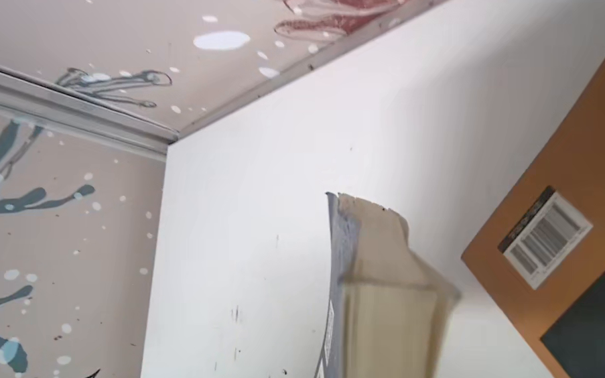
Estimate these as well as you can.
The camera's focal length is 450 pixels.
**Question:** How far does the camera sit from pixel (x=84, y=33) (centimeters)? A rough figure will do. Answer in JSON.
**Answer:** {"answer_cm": 53}

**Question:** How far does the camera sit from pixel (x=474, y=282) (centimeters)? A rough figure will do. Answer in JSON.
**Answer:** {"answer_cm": 26}

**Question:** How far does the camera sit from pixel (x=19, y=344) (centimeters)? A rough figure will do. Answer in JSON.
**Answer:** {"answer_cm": 61}

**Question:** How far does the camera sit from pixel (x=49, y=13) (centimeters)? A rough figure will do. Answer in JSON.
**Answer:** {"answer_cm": 51}

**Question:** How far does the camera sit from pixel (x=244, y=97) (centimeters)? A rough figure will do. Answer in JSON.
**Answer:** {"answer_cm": 57}

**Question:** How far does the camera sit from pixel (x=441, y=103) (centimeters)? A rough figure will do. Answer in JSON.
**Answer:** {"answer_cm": 31}

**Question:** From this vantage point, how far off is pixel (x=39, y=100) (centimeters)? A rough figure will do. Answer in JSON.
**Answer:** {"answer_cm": 65}

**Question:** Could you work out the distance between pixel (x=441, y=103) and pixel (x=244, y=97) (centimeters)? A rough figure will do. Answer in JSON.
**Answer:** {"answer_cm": 31}

